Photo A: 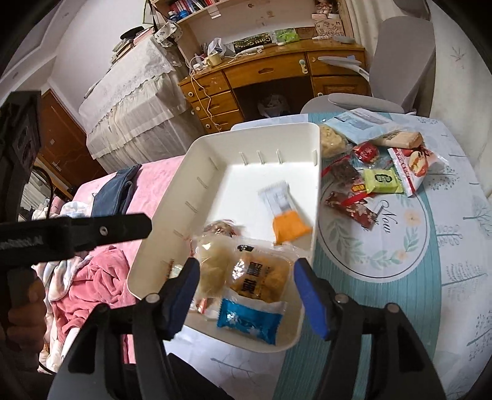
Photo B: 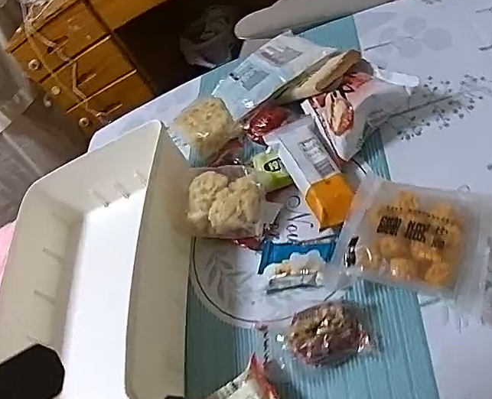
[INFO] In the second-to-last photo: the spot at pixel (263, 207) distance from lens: 12.7 inches
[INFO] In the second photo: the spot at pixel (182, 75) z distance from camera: 67.0 inches
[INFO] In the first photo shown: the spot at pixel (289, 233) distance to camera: 10.4 inches
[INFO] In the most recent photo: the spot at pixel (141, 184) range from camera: 23.0 inches
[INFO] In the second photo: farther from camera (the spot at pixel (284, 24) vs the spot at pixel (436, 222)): the spot at pixel (284, 24)
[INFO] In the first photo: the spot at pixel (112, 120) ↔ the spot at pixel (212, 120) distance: 38.5 inches
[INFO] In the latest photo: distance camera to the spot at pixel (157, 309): 15.9 inches
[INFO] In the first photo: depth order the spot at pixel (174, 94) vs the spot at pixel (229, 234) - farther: the spot at pixel (174, 94)
